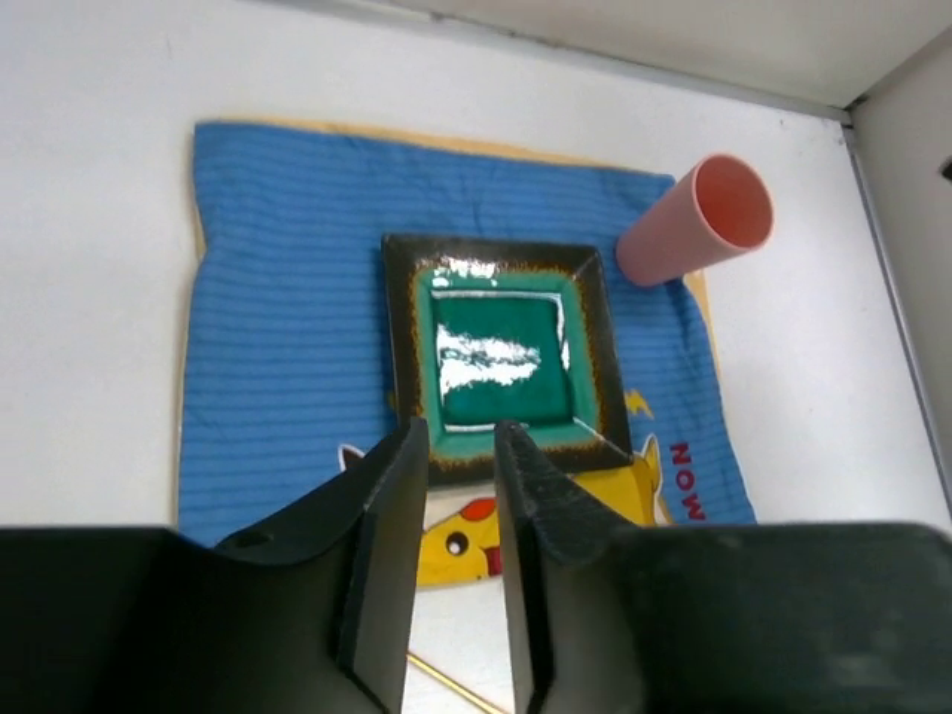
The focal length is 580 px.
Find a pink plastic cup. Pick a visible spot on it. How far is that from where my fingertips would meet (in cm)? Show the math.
Where the fingertips would meet: pixel (457, 429), depth ≈ 14.9 cm
Pink plastic cup: pixel (673, 246), depth ≈ 49.9 cm
Ahead = object depth - fingertip depth = 49.9 - 14.9 = 35.0 cm
Right of the fingertips ≈ 17.2 cm
Down from the fingertips ≈ -11.9 cm
Total distance = sqrt(ahead^2 + right^2 + down^2) = sqrt(35.0^2 + 17.2^2 + (-11.9)^2) = 40.8 cm
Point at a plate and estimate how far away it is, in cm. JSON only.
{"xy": [500, 323], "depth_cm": 50.3}
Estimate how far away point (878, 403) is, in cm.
66.6
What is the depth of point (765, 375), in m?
0.610
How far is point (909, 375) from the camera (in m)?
0.700
